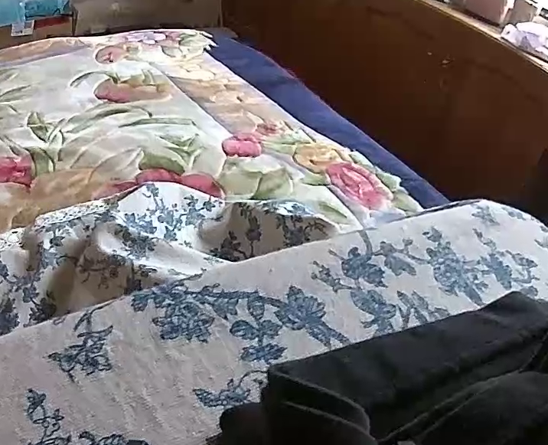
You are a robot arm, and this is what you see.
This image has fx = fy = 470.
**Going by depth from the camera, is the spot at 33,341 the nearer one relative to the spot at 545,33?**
yes

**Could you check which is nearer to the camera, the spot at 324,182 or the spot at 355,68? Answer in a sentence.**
The nearer one is the spot at 324,182.

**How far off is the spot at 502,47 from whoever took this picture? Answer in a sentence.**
That's 109.6 centimeters.

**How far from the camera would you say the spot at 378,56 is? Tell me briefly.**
140.9 centimeters from the camera.

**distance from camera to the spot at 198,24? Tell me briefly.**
Depth: 189.5 centimeters.

